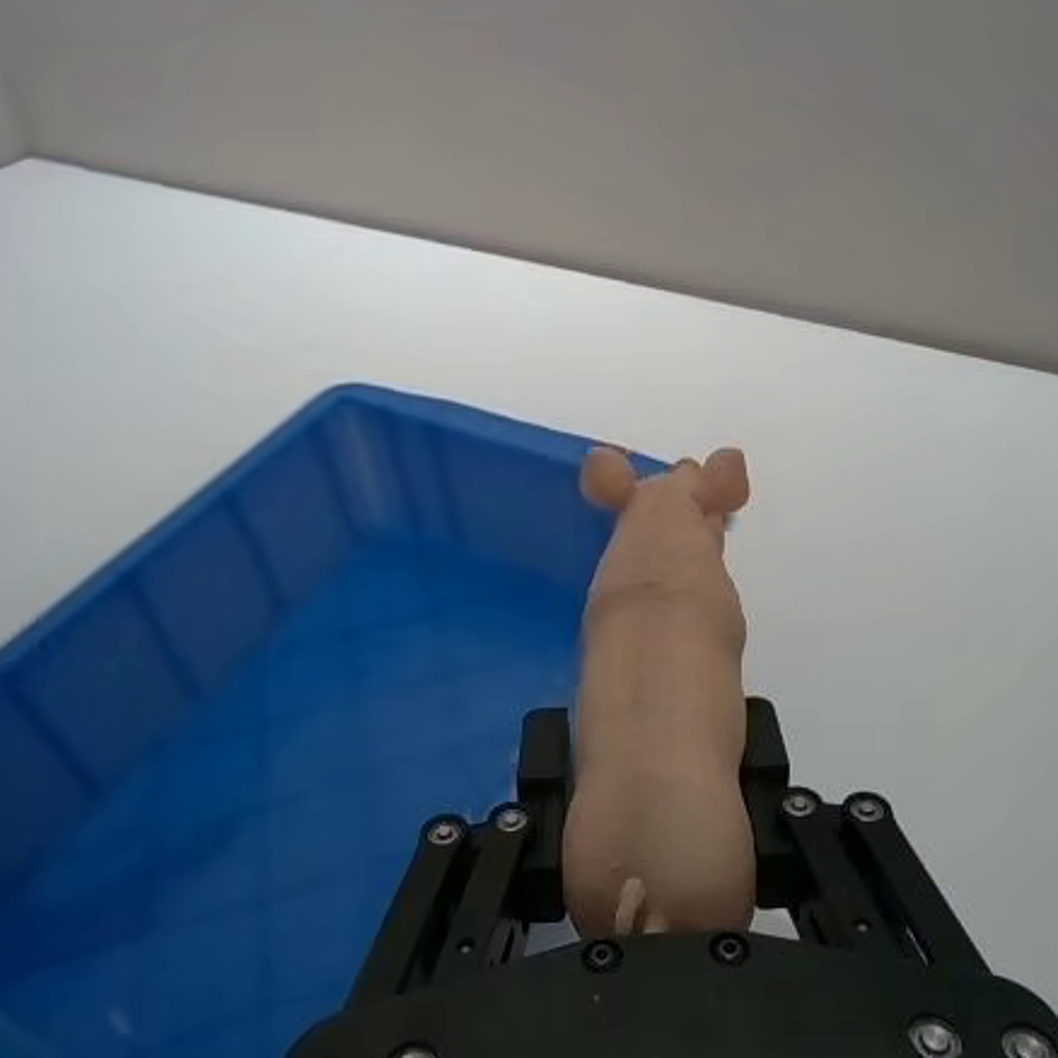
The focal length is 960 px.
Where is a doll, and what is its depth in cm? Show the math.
Position in the image: (663, 636)
Edge pixels: (578, 690), (742, 690)
Span in pixels = 742 − 578 = 164 px
Real span ≈ 2.7 cm
Depth = focal length × real span / span in pixels = 960 × 2.7 / 164 = 15.8 cm
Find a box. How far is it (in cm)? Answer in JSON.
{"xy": [375, 436], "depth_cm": 39.3}
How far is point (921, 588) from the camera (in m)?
0.385
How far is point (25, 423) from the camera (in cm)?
51.1
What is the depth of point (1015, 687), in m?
0.345
